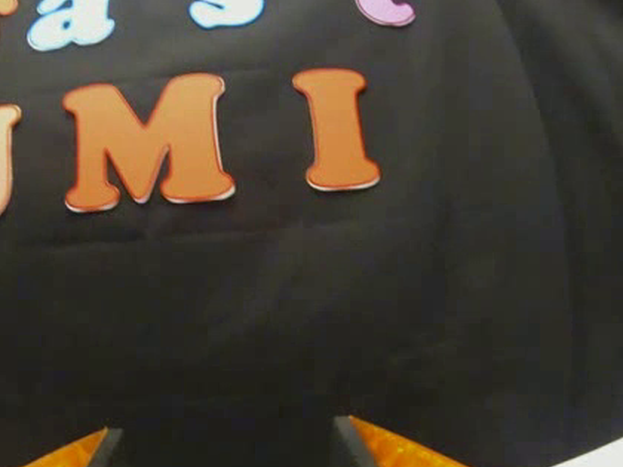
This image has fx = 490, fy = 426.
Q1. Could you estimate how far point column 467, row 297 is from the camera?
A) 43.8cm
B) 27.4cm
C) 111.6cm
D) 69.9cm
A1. C

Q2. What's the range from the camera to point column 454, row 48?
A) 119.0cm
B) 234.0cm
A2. A

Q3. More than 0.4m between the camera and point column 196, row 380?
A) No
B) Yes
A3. B

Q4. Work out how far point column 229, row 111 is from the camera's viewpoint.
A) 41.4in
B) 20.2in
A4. A

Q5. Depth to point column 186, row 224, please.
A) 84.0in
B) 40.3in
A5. B

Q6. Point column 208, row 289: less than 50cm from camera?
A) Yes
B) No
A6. B

